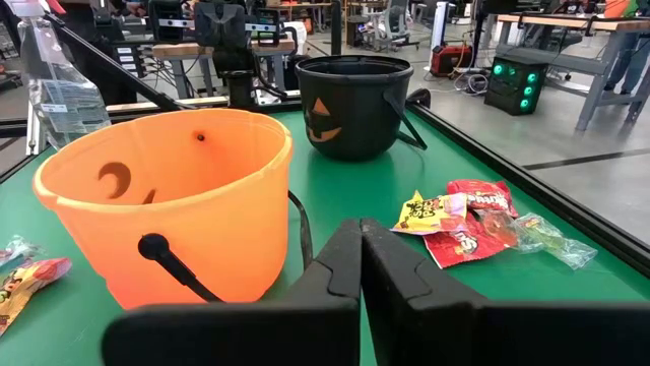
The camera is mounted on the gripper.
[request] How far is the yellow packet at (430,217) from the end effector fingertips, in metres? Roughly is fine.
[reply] 0.26 m.
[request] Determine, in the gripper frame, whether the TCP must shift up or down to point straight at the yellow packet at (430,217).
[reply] Down.
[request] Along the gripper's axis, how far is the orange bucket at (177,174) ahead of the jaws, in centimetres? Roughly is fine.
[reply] 22 cm.
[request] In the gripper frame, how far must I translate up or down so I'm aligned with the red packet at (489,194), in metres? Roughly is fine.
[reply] Down by 0.10 m.
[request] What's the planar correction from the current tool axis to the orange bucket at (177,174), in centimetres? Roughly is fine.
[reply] Left by 16 cm / down by 6 cm.
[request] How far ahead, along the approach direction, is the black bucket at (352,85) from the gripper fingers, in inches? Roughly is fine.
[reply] 14 in.
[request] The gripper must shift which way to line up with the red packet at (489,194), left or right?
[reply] Right.
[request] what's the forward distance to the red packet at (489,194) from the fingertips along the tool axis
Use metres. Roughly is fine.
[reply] 0.27 m.
